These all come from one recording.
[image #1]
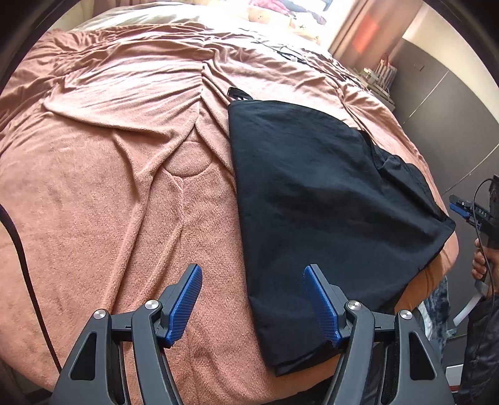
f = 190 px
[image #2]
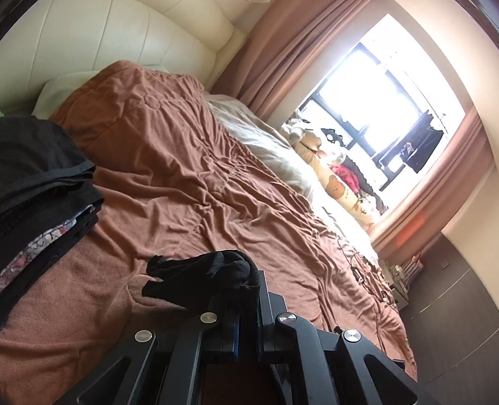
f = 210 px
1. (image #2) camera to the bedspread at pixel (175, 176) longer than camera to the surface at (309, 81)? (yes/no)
no
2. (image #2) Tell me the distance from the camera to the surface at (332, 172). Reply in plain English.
Roughly 1.647 metres from the viewpoint.
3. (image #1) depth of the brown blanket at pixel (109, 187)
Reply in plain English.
0.148 metres from the camera.
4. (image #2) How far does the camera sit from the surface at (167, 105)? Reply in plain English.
0.477 metres, roughly.
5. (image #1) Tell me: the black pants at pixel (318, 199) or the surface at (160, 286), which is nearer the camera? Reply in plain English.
The nearer one is the surface at (160, 286).
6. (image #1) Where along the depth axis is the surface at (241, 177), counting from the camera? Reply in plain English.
Estimated at 0.167 metres.
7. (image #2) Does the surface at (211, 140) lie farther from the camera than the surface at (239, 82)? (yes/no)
no
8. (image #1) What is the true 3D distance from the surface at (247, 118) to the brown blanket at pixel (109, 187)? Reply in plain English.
That's roughly 0.169 metres.
